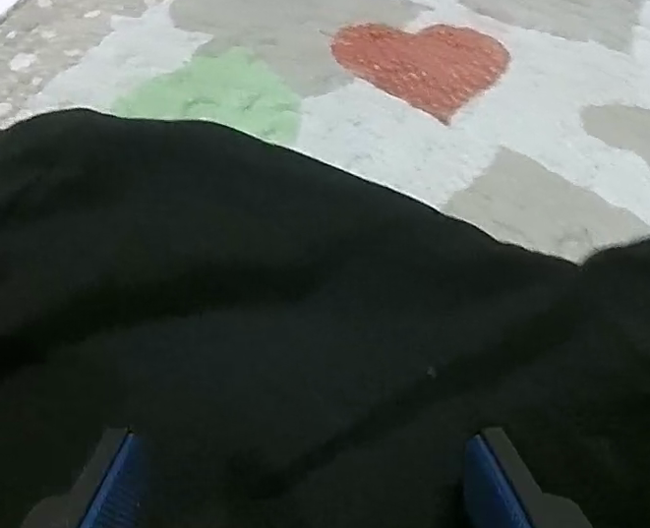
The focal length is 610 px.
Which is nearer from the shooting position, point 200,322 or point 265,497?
point 265,497

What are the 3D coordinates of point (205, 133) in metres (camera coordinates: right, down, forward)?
(-0.042, -0.046, 0.207)

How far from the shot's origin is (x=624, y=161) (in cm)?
24.7

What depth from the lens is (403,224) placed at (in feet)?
0.635

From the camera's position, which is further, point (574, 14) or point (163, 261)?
point (574, 14)

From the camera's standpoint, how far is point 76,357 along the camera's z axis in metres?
0.166

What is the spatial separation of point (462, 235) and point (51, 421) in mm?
139

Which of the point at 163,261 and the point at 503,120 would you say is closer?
the point at 163,261

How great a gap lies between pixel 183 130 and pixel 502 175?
128mm

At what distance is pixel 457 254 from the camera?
0.190m

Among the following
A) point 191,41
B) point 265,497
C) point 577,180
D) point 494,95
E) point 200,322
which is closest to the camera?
point 265,497

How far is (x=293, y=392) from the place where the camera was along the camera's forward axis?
162 millimetres

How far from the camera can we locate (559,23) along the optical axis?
0.324 meters

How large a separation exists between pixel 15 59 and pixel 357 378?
297mm

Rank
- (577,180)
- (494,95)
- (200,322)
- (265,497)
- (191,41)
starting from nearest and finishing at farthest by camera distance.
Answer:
1. (265,497)
2. (200,322)
3. (577,180)
4. (494,95)
5. (191,41)

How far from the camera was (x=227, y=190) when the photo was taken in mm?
195

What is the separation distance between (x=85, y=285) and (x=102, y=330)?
0.052 feet

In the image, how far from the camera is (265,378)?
16.5 cm

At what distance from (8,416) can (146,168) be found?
0.092 metres

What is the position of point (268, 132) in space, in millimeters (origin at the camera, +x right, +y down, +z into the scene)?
(-25, -59, 266)

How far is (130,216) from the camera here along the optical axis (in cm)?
18.8

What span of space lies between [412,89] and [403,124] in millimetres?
28

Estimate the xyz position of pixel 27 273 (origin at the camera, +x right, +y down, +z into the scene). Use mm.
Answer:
(-94, 3, 175)
